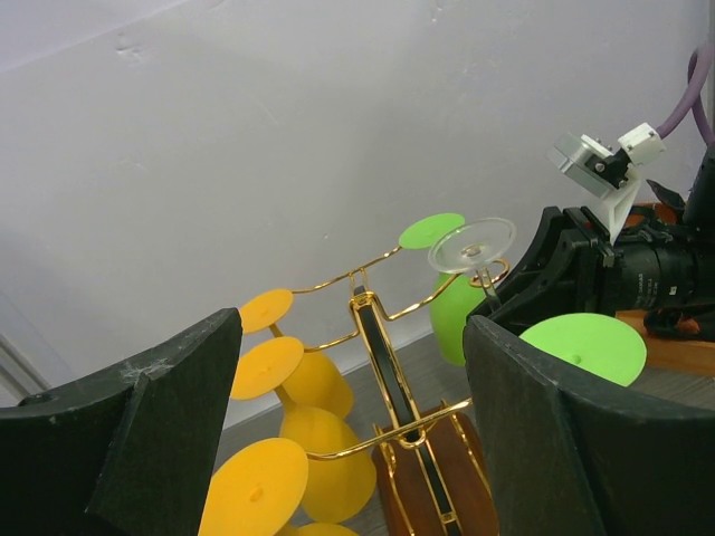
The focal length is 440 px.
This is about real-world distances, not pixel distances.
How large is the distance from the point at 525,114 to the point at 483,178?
0.12 metres

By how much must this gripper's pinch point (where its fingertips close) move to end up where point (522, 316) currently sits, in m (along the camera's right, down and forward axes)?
(0.129, 0.019, 0.187)

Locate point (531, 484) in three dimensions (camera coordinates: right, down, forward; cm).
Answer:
(3.7, 4.5, 9.2)

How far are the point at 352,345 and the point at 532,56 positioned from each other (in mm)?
537

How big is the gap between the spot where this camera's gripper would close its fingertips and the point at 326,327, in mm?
598

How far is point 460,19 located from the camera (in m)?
0.60

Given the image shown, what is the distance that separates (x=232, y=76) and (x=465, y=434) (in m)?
0.54

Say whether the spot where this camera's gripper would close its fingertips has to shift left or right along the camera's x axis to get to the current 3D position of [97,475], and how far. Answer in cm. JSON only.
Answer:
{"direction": "left", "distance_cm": 3.8}

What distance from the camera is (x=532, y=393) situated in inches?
3.60

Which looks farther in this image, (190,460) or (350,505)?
(350,505)

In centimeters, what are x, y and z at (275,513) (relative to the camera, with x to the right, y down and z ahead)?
(-4.5, 13.4, 23.9)

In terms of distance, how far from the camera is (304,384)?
49.2 cm

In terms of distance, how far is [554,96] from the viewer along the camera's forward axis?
679mm

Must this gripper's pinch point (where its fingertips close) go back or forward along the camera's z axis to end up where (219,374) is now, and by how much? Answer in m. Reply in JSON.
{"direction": "back", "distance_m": 0.024}

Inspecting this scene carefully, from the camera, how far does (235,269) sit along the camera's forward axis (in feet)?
2.17

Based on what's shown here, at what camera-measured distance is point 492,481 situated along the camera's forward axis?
4.63 inches

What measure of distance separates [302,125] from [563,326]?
456 mm

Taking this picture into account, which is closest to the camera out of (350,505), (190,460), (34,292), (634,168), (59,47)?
(190,460)

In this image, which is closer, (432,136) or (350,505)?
(350,505)

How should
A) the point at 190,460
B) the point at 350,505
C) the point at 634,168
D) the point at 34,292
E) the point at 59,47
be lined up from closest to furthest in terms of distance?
1. the point at 190,460
2. the point at 634,168
3. the point at 350,505
4. the point at 59,47
5. the point at 34,292

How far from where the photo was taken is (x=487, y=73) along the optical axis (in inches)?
25.21

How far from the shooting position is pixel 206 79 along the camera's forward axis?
0.56 meters

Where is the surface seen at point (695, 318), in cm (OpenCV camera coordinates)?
(39.1, 5.6, 50.1)

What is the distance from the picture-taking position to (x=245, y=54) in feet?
1.83

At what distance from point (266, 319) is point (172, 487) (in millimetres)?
381

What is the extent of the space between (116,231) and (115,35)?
24.6cm
